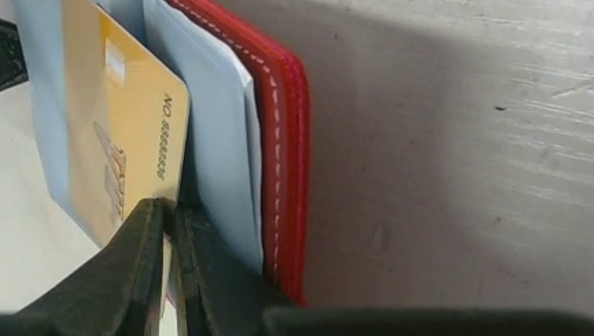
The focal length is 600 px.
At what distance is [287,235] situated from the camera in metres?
0.115

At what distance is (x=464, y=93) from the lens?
0.334 feet

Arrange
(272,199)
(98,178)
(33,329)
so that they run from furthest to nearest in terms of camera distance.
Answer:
(98,178) → (272,199) → (33,329)

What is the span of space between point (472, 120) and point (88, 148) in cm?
11.0

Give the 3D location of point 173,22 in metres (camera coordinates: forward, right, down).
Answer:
(0.125, -0.027, -0.031)

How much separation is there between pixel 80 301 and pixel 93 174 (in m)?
0.096

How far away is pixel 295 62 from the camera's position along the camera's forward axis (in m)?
0.108

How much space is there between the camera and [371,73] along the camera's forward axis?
112 mm

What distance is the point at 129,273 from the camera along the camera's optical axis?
0.093 m

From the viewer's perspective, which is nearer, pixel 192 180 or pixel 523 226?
pixel 523 226

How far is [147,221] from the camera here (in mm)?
123

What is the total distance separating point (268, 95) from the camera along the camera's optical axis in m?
0.107

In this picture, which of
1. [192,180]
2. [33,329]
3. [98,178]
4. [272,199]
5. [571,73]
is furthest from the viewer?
[98,178]

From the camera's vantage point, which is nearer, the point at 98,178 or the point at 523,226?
the point at 523,226

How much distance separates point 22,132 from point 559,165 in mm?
218

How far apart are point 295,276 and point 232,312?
0.037 meters

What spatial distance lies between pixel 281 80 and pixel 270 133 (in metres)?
0.010

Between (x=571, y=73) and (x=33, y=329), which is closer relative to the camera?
(x=33, y=329)

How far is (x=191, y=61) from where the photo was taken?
0.402 feet

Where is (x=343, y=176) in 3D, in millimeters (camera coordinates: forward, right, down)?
(124, 9, 2)

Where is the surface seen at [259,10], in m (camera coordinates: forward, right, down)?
(0.126, -0.008, -0.034)

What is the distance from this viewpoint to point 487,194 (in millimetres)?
104

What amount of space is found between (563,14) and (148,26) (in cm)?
8.6
